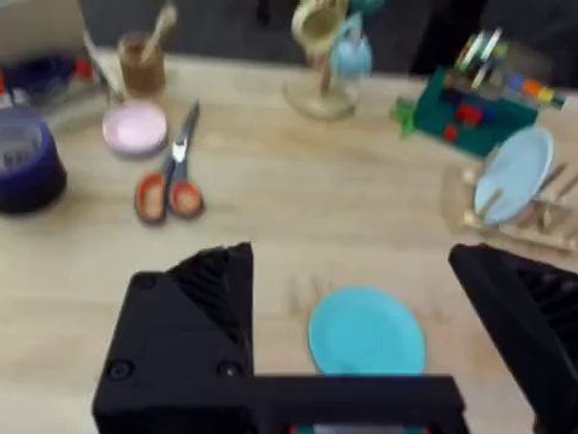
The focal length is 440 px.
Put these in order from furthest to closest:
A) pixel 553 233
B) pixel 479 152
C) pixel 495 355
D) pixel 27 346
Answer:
pixel 479 152
pixel 553 233
pixel 495 355
pixel 27 346

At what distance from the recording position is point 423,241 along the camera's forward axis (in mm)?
523

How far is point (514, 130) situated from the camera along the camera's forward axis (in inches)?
25.84

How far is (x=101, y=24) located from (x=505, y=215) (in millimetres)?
2171

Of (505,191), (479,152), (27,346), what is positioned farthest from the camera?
(479,152)

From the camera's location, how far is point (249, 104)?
62.2 centimetres

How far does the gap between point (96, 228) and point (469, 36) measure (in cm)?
144.1

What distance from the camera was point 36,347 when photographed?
389 millimetres

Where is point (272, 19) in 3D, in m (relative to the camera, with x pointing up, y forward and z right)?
(1.035, 2.318, -0.088)

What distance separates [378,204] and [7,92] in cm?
48.1

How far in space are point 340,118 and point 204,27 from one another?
1.857 m

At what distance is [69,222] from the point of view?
469 millimetres

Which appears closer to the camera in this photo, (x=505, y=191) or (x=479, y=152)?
(x=505, y=191)

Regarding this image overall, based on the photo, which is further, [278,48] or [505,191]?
[278,48]

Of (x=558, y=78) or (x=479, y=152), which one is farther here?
(x=558, y=78)

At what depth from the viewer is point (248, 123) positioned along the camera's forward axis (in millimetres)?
598

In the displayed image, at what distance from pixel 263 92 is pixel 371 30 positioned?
183.7 centimetres

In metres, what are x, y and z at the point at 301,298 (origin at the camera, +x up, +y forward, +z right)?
(-0.085, 0.458, 0.013)

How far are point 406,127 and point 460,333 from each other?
0.963ft

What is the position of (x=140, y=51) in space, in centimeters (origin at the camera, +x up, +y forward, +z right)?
(22.6, 58.6, -20.3)

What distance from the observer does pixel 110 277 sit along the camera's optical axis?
439 mm

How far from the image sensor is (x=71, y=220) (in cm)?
47.1

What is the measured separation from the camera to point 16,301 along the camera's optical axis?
1.344 feet
